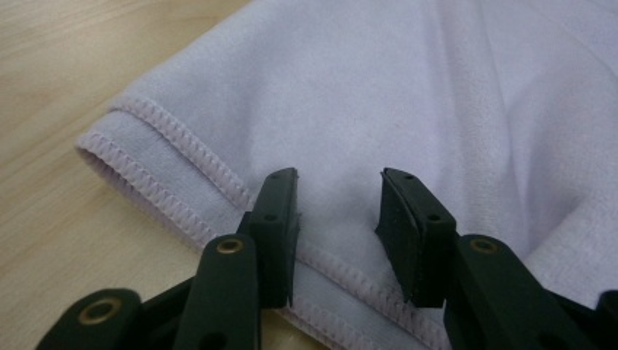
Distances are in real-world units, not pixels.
The straight-line distance between the spot at column 598, row 244 and the spot at column 226, row 80 is 15 cm.
The straight-line distance between the spot at column 346, row 156 and the spot at column 162, row 225 is 7 cm.
The straight-line distance between the spot at column 217, row 16 and the spot at column 214, row 111 is 8 cm.
Along the camera's viewing axis, the spot at column 598, row 244 is 11 cm out.
The spot at column 217, row 16 appears at a camera distance of 16 cm.
